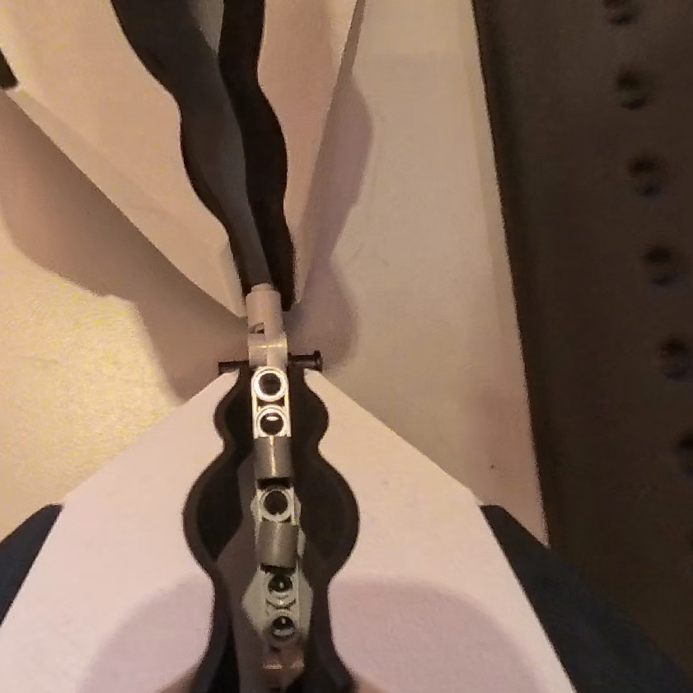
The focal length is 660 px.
The real-world distance between the light grey connector at (267,336) and the spot at pixel (131,75) is approximately 5.3 cm.
The spot at pixel (624,535) has a depth from the camera of 14.7 cm.
By my estimate, the light grey connector at (267,336) is 13.8 cm from the camera.
In camera coordinates, the grey beam assembly at (278,516) has a depth of 12.4 cm.
From the lens, the spot at pixel (138,315) is about 15.6 cm away.
The depth at the spot at pixel (131,75) is 10.9 cm.
Straight-line distance, the grey beam assembly at (278,516) to the spot at pixel (424,585): 5.0 cm.
Between the spot at pixel (642,203) and the spot at pixel (138,315), the distance is 11.9 cm.
